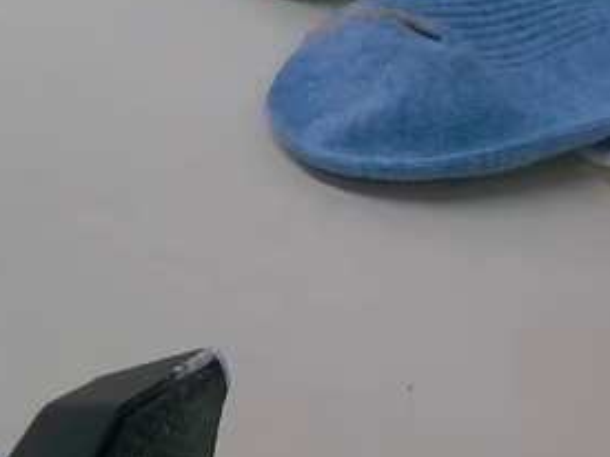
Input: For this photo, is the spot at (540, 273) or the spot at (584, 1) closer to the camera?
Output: spot at (540, 273)
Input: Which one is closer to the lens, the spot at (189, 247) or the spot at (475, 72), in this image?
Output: spot at (189, 247)
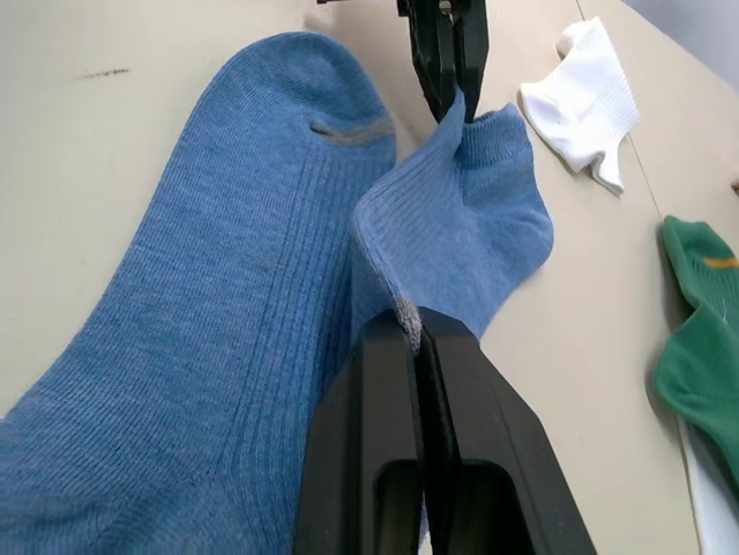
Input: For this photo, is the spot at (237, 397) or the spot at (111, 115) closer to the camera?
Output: spot at (237, 397)
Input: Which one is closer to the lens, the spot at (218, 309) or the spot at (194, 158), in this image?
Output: spot at (218, 309)
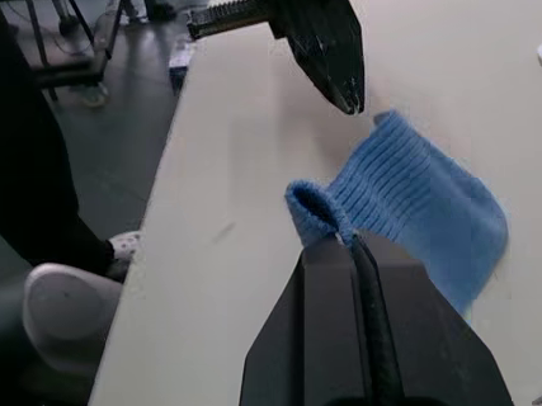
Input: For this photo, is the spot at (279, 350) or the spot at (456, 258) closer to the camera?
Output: spot at (279, 350)
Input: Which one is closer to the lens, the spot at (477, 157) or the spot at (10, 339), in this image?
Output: spot at (477, 157)
